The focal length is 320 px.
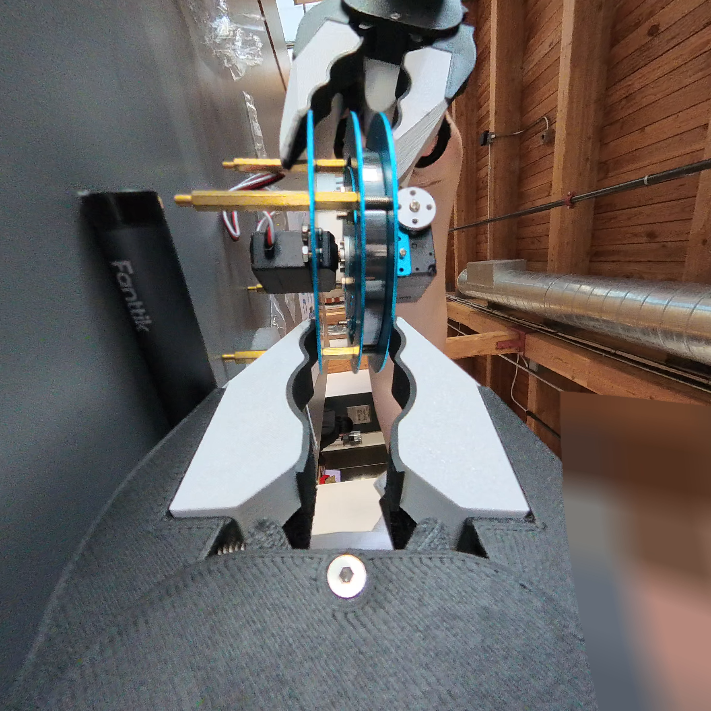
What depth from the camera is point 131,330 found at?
0.298 ft

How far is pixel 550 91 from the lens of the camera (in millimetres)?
3079

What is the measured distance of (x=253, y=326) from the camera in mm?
213

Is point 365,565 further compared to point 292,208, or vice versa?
point 292,208

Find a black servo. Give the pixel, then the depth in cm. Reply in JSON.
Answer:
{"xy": [288, 261], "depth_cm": 12.8}

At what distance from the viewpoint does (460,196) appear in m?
4.894

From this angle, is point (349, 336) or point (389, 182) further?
point (349, 336)

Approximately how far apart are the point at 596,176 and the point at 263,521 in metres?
3.621

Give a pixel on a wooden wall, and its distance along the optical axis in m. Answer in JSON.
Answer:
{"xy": [639, 89], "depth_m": 2.229}

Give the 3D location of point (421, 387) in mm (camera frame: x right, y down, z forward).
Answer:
(19, 9, 94)

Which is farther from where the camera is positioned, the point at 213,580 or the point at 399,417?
the point at 399,417

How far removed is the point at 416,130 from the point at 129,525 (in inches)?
7.21

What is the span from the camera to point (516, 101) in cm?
353.6

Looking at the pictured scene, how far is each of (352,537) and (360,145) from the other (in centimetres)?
36.8

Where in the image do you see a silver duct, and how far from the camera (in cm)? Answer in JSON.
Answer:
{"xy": [597, 298], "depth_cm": 195.5}

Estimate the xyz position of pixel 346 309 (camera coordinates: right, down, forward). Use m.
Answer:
(-0.004, -0.021, 0.146)

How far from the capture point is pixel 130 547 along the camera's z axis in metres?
0.058

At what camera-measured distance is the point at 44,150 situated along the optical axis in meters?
0.069

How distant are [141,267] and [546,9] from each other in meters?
4.751

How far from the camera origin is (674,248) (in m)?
2.124

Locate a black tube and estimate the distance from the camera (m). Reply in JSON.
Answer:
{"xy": [145, 298], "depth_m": 0.085}
